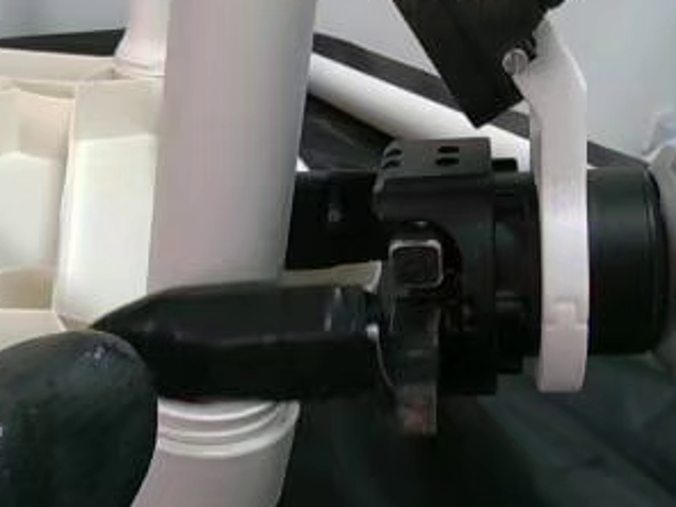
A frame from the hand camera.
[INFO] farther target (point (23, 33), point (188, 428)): point (23, 33)
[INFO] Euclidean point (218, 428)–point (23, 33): 45.6 centimeters
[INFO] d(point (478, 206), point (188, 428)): 7.9 centimeters
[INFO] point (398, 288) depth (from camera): 19.0 centimeters
